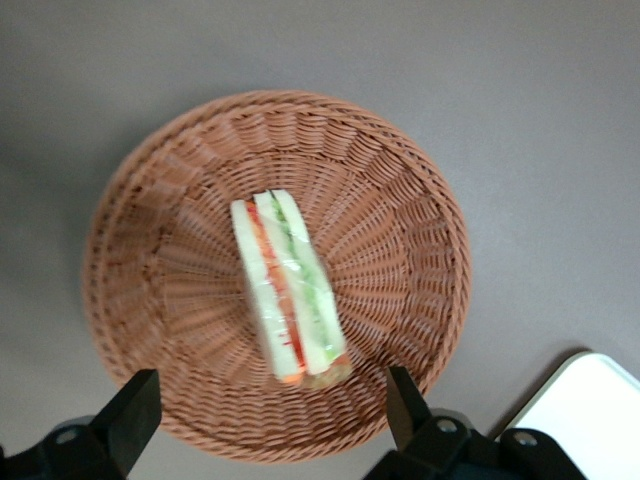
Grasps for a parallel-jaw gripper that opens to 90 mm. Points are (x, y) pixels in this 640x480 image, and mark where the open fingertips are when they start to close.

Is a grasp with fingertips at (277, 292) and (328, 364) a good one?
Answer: No

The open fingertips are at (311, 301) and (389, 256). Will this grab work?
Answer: No

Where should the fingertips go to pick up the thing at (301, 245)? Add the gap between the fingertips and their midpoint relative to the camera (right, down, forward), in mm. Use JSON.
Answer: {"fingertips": [[240, 295], [337, 264]], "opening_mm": 73, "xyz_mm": [-24, 25, 281]}

